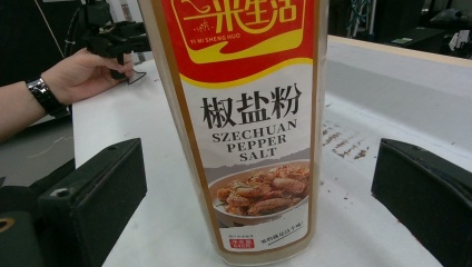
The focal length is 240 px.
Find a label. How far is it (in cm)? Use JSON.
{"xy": [243, 43], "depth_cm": 8.5}
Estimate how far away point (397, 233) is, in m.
0.160
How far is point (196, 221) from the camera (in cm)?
18.8
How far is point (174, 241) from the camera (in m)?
0.177
